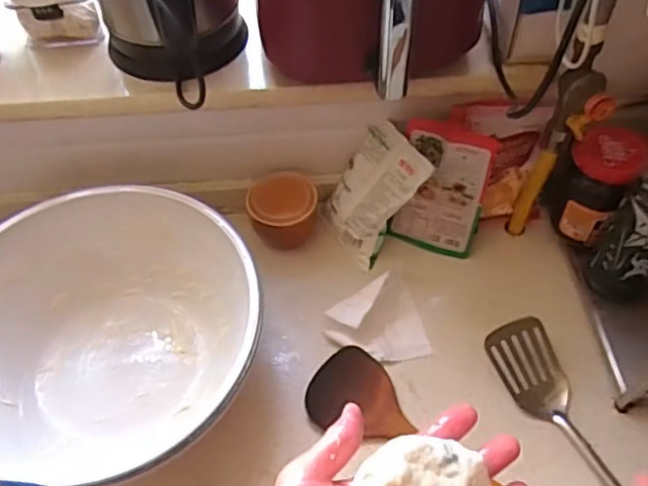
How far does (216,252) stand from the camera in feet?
2.307

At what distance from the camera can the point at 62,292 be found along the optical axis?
72.5 cm

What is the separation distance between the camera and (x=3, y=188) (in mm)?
867

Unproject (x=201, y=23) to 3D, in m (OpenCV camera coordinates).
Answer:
(-0.132, -0.235, 0.671)

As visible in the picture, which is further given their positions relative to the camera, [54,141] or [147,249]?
[54,141]

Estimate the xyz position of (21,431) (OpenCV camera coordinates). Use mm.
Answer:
(-310, 193, 641)

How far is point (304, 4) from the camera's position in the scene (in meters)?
0.602

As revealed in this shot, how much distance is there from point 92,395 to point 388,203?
39.7 cm

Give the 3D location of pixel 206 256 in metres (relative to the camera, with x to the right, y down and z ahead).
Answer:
(-0.136, 0.016, 0.723)

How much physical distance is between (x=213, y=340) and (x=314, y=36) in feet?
1.129

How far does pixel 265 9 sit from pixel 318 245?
0.293 meters

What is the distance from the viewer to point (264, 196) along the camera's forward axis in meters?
0.779

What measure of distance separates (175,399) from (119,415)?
0.198 ft

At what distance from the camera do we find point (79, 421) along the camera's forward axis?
2.169 feet

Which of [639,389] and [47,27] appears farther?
[47,27]

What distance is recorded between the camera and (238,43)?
73.3cm

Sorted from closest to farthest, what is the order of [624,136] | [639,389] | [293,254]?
[639,389] < [624,136] < [293,254]

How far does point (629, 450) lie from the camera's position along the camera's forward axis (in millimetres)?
669

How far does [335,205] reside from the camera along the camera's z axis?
2.618 ft

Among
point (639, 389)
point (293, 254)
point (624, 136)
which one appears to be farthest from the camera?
point (293, 254)

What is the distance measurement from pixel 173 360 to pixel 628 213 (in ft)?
1.667

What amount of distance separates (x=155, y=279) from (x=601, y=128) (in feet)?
1.807

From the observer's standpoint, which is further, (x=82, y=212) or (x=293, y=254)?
(x=293, y=254)
